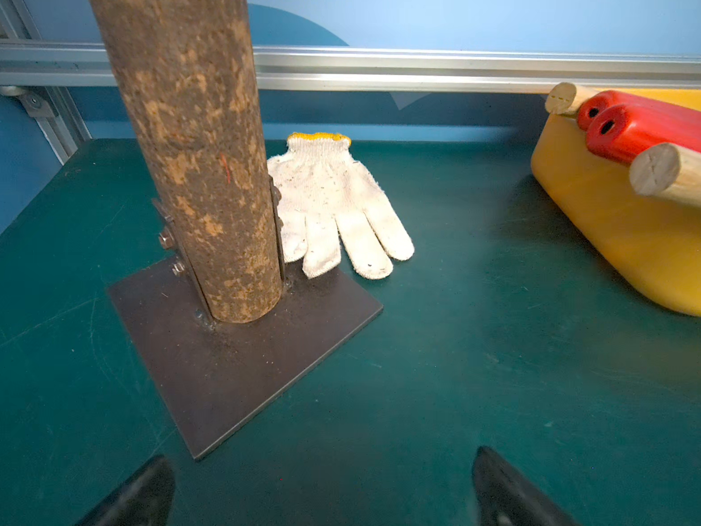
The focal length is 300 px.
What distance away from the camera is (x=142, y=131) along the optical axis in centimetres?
10.7

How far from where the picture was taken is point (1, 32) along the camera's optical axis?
266 mm

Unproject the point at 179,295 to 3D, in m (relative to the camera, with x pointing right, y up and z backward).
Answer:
(-0.119, -0.021, -0.195)

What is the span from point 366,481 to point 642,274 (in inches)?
8.87

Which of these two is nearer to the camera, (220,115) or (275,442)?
(220,115)

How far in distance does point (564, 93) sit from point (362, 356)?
0.245 m

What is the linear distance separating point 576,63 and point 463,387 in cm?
34.4

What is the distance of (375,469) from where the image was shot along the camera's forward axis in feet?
0.464

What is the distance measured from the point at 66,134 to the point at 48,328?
27.4 cm

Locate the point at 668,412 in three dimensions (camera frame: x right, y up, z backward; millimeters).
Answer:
(180, -80, -185)

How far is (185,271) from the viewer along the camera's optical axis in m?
0.152

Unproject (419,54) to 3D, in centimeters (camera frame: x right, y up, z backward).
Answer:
(6.6, 19.3, -32.4)

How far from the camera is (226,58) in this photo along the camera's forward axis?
10.1 cm

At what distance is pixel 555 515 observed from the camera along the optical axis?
0.066 meters

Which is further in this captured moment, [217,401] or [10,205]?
[10,205]

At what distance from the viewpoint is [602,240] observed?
252 mm

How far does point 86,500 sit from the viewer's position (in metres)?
0.116

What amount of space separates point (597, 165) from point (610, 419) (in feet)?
0.568

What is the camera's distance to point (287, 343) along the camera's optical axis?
179 mm

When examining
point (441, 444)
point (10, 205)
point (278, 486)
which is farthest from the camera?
point (10, 205)

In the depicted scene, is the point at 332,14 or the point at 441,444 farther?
the point at 332,14

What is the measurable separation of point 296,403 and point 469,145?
36.4cm

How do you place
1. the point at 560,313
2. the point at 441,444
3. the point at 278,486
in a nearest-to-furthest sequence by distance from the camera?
the point at 278,486 → the point at 441,444 → the point at 560,313
